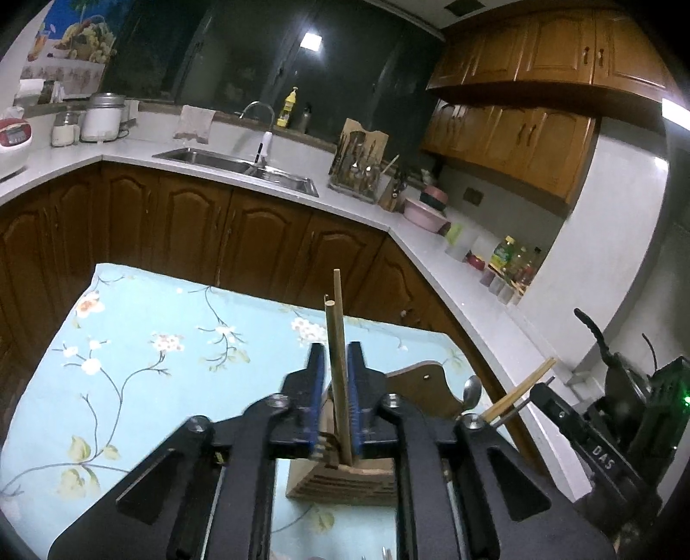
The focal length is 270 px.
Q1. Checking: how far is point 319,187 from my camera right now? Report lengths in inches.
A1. Around 55.6 in.

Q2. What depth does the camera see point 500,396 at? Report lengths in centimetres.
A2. Its depth is about 46.7 cm.

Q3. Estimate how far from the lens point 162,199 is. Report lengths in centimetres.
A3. Roughly 95.2 cm.

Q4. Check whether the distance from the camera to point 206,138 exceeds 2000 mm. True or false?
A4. false

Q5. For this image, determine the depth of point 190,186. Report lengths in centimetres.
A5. About 95.1 cm from the camera.

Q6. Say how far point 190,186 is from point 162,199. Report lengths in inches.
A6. 5.9 in or so.

